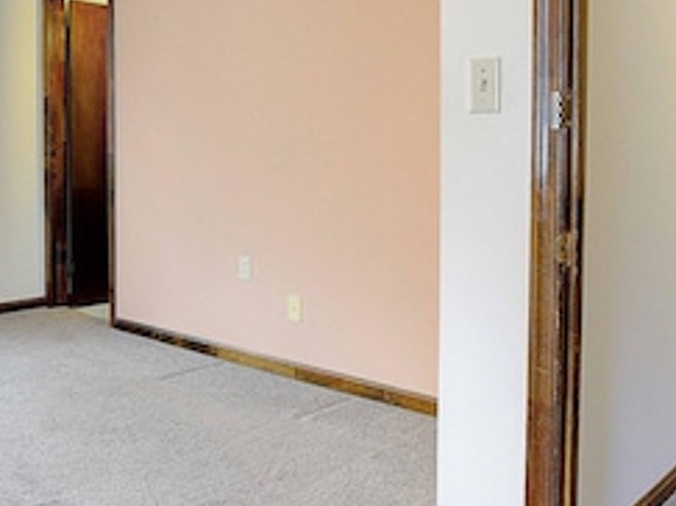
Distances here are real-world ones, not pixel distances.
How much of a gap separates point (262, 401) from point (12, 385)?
112 centimetres

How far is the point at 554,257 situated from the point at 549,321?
0.13 metres

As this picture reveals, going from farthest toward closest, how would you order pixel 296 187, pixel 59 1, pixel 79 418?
pixel 59 1 > pixel 296 187 > pixel 79 418

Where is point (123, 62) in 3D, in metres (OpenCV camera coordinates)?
(-1.21, -1.07, 4.60)

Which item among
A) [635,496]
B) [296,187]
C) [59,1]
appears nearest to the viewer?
[635,496]

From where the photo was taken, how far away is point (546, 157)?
1709 millimetres

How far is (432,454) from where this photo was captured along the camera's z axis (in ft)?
10.4

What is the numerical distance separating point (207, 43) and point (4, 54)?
1504 millimetres

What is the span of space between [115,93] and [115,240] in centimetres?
86

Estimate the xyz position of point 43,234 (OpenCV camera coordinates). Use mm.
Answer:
(-1891, -109, 5233)

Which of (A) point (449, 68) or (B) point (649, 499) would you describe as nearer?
(A) point (449, 68)

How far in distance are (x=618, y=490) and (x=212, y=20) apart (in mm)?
2746

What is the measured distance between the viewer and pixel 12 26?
4.86 metres

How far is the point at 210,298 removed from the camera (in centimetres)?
442

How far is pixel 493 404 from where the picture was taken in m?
1.85

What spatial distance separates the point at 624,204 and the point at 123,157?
306cm

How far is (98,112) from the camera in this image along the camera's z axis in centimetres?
547

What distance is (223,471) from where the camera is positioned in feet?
9.55

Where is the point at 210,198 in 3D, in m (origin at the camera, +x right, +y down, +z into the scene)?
(-0.67, -0.28, 4.34)

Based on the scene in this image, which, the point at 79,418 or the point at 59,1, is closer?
the point at 79,418

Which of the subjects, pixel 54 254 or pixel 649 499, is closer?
pixel 649 499

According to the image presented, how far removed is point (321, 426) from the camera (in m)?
3.42

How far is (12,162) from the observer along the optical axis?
16.3 ft
